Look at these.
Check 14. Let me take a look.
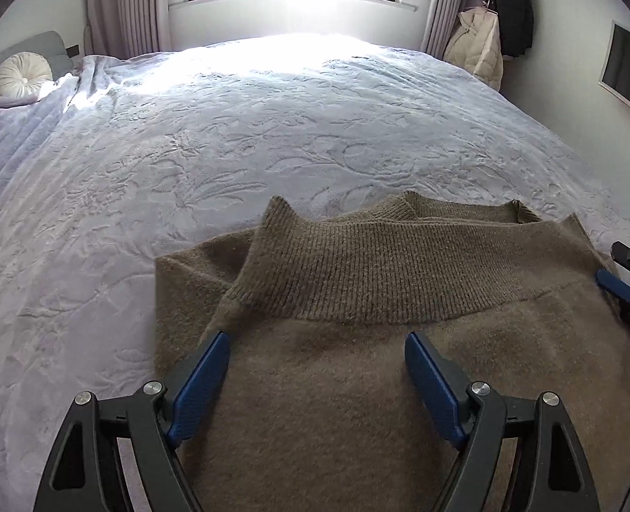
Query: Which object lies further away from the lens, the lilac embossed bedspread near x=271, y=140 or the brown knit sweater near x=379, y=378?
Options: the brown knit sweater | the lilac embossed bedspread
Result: the lilac embossed bedspread
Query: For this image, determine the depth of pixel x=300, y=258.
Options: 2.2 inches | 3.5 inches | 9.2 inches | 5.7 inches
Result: 5.7 inches
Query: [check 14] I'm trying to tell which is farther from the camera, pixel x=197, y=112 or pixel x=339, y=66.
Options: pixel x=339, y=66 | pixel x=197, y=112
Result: pixel x=339, y=66
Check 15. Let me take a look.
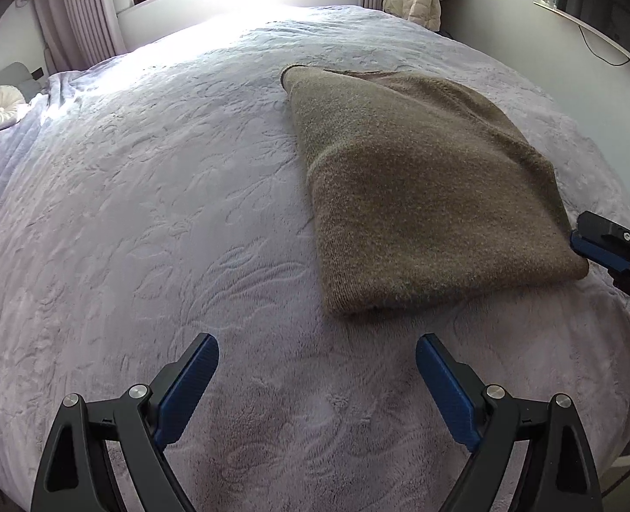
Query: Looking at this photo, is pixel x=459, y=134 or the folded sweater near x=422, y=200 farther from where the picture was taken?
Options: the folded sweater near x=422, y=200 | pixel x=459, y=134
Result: pixel x=459, y=134
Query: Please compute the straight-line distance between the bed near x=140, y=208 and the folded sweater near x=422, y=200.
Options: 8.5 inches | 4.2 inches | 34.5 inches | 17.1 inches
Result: 8.5 inches
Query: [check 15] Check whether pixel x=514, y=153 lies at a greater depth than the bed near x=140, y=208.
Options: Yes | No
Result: No
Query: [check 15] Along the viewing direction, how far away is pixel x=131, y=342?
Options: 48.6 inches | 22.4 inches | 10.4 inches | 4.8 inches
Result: 4.8 inches
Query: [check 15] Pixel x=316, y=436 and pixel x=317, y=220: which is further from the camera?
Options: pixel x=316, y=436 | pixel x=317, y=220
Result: pixel x=317, y=220
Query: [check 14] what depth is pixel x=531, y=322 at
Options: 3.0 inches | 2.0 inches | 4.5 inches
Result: 4.5 inches
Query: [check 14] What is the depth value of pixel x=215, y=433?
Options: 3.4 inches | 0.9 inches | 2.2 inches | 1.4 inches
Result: 3.4 inches
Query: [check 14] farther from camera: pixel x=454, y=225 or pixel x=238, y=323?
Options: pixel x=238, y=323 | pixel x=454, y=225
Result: pixel x=454, y=225
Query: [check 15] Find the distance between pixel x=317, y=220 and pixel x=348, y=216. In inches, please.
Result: 0.7 inches
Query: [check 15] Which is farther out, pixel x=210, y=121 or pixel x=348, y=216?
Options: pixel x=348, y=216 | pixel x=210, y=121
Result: pixel x=210, y=121
